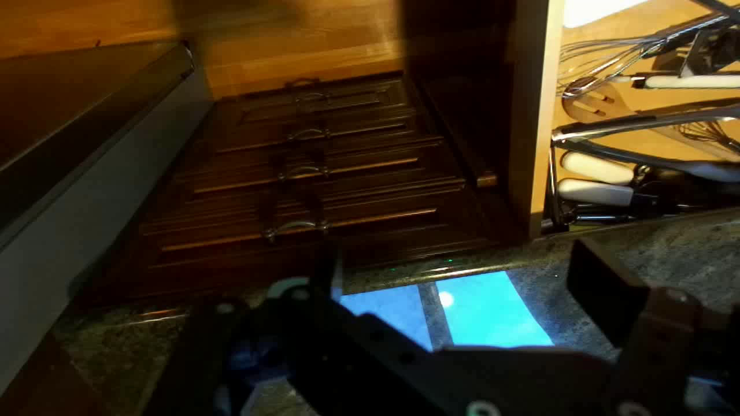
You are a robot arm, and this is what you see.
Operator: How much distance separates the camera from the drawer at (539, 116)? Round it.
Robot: 0.49 meters
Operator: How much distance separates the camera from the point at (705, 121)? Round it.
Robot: 0.55 meters
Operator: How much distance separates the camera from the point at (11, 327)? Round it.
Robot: 0.45 meters
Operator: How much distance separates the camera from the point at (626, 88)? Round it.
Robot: 0.54 meters
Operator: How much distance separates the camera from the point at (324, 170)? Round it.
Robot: 0.75 meters
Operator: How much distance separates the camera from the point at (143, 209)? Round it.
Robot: 0.71 meters
